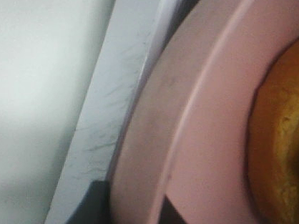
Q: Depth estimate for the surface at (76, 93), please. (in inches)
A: 6.4 in
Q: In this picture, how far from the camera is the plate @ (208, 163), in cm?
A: 14.4 cm
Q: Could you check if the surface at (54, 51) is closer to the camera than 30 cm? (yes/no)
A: yes
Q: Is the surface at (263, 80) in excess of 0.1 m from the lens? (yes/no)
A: yes
